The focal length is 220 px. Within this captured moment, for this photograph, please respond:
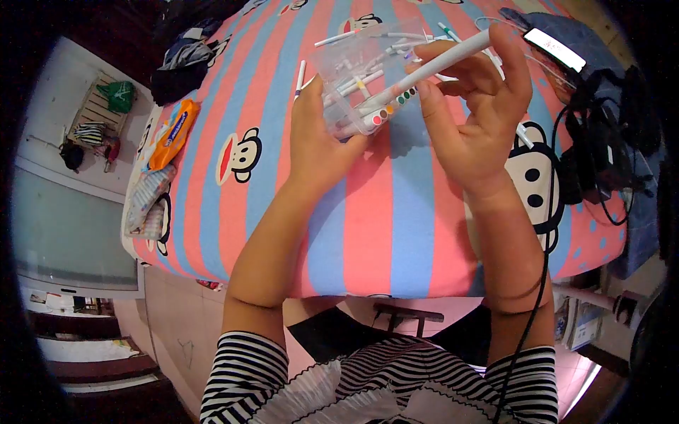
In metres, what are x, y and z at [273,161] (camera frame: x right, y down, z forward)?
(-0.110, -0.082, 0.338)

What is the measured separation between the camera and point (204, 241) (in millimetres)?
351

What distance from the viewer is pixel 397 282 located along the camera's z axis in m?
0.272

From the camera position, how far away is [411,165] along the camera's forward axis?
0.269 metres

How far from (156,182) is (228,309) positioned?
0.378 meters

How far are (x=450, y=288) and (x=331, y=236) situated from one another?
0.183 metres

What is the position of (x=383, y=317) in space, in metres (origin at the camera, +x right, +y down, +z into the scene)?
(0.168, 0.422, 0.788)

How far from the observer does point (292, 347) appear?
46.5 cm

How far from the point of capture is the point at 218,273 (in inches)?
13.57

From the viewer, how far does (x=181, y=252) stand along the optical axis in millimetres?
378

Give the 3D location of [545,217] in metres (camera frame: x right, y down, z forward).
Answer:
(0.279, 0.008, 0.199)

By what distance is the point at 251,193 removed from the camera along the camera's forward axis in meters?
0.333

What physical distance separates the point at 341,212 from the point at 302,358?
0.422 metres

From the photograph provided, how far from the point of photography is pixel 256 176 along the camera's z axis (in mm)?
338

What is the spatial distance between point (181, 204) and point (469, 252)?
536 mm

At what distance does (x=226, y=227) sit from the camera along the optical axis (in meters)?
0.337

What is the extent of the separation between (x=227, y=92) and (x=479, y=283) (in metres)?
0.619

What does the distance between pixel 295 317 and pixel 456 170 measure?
49.5cm
